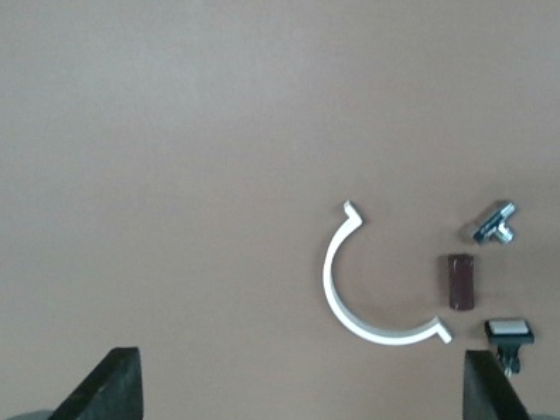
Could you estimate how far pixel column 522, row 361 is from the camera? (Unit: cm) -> 63.8 centimeters from the camera.
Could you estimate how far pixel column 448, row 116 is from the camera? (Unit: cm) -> 60.3 centimeters from the camera.
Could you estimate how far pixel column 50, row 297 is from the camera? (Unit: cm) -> 72.6 centimeters from the camera.
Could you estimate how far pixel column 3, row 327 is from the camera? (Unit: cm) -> 74.4 centimeters from the camera.
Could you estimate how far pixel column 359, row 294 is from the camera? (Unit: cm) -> 65.8 centimeters from the camera.
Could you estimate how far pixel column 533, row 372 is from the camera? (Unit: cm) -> 63.8 centimeters from the camera.
